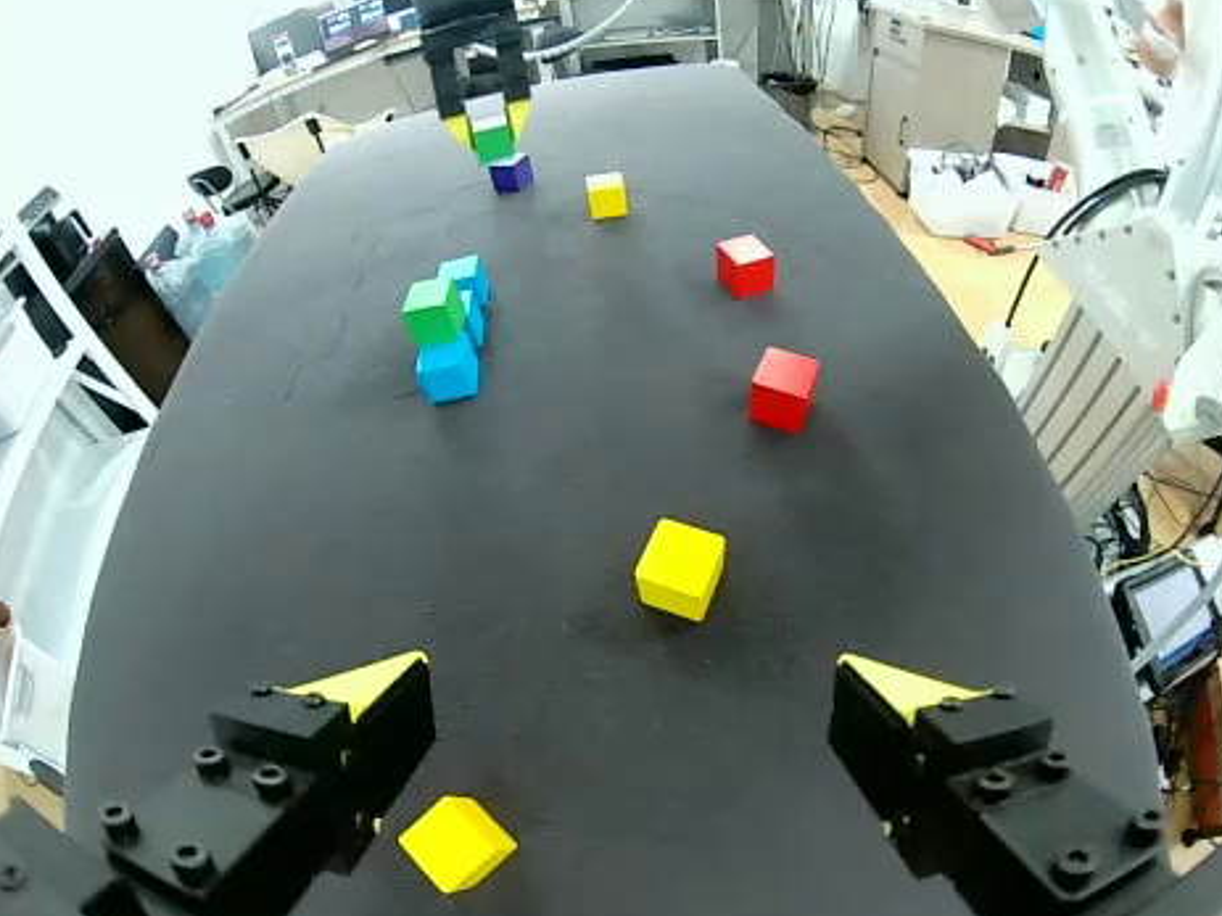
Looking through the camera, the yellow cube located at (676, 574) is about 23 centimeters away.
The blue cube located at (450, 368) has a depth from the camera of 32 centimeters.
The width of the yellow cube located at (676, 574) is 3 centimeters.
